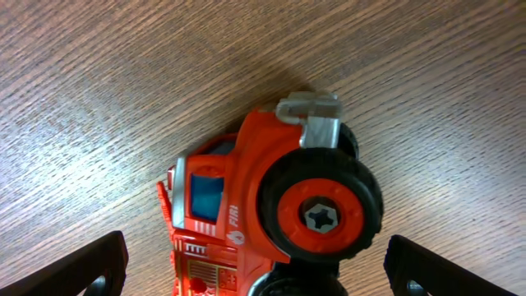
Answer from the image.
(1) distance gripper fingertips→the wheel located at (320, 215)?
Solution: 1.3 in
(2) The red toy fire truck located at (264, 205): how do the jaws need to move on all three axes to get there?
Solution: right 0.1 in / up 1.0 in / back 0.4 in
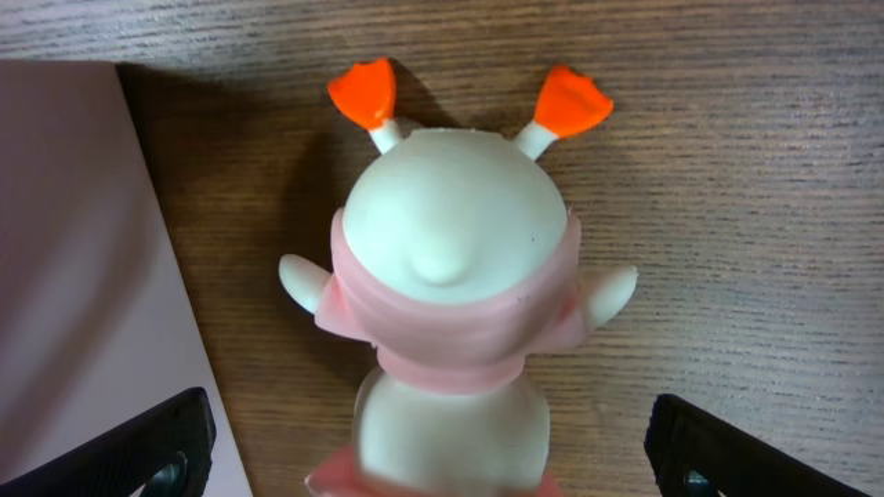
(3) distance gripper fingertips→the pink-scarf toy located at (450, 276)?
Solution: 1.4 in
